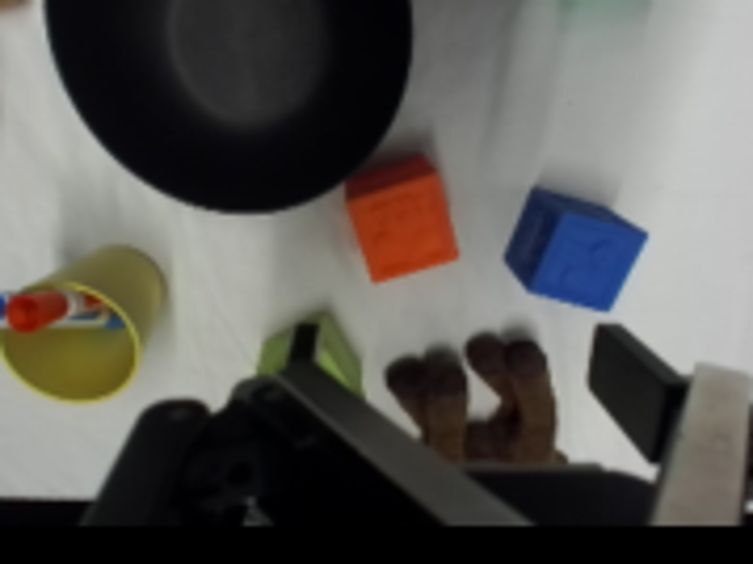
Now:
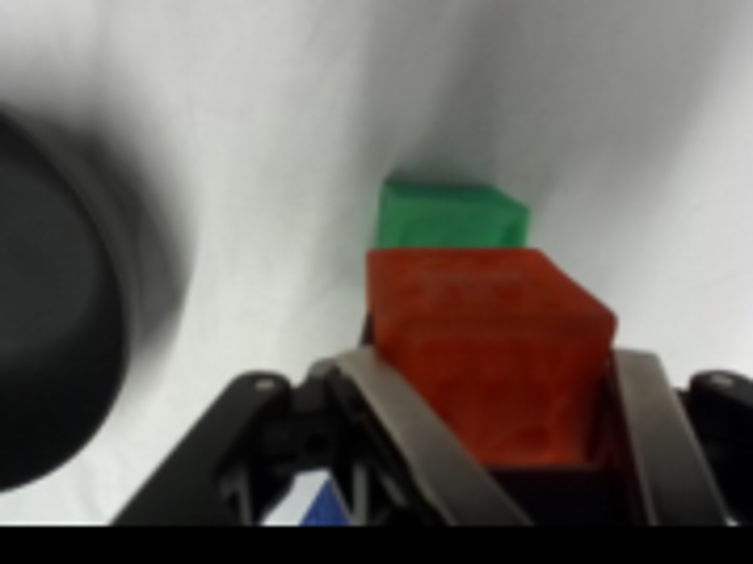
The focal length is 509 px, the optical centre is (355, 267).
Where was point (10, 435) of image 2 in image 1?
[298, 173]
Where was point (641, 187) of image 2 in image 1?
out of view
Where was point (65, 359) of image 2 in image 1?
[311, 120]
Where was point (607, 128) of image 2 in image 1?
out of view
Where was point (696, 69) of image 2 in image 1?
out of view
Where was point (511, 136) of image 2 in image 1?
out of view
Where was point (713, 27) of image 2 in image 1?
out of view
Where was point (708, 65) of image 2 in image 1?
out of view
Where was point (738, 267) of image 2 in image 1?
out of view
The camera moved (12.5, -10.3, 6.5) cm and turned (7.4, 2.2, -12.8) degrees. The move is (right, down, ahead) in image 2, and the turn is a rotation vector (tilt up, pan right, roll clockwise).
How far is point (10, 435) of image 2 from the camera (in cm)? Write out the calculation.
Same point in image 1: (298, 173)
Lens distortion: small
Corrected for the turn = (298, 173) rotated by (-7.4, -2.2, 12.8) degrees = (294, 227)
Disparity in x = 294 - 10 = 284 px
Pixels from centre = 294 - 355 = -61 px
Depth = (focal length · move right - pixels from centre · move ahead) / disparity = (509 · 12.5 - (-61) · 6.5) / 284 = (6362.5 - (-396.5)) / 284 = 6759 / 284 = 23.8 cm
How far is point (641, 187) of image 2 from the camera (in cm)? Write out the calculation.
Same point in image 1: out of view, so can't triangulate
Depth ≈ 24.2 cm
